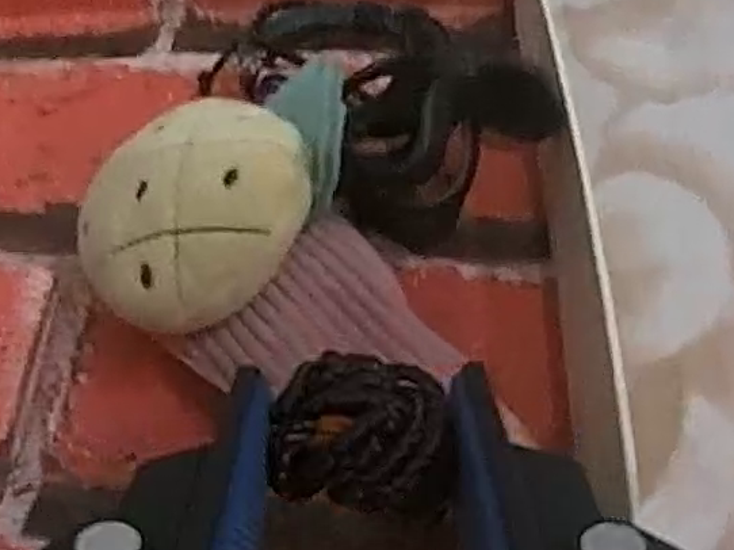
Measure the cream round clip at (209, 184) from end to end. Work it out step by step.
Actual span: about 5.3 cm
Endpoints: (126, 319), (258, 108)
Apparent span = sqrt((258 - 126)^2 + (319 - 108)^2) = 249 px
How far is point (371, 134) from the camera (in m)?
0.18
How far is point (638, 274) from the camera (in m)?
0.19
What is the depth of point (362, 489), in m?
0.11
